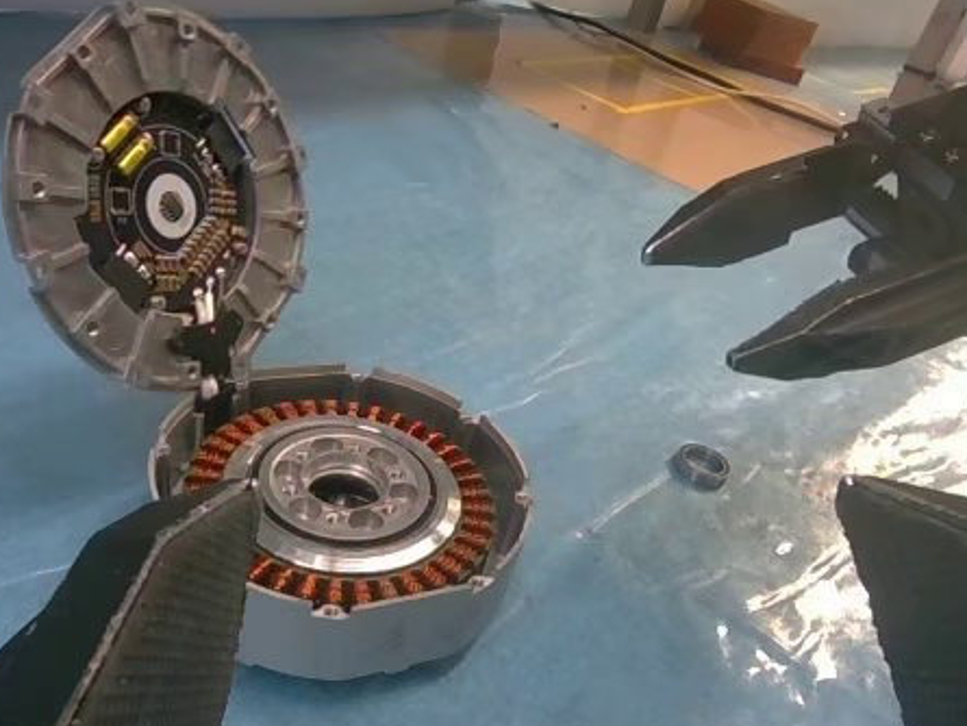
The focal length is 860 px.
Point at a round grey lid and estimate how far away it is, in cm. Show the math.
Pixel: (153, 192)
Endpoints: (154, 5), (154, 387)
Span in the image = 387 − 5 = 382 px
Actual span ≈ 9.1 cm
Depth = focal length × actual span / span in the image = 860 × 9.1 / 382 = 20.5 cm
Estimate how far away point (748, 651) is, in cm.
24.4
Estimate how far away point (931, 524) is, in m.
0.09
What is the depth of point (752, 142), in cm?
76.3
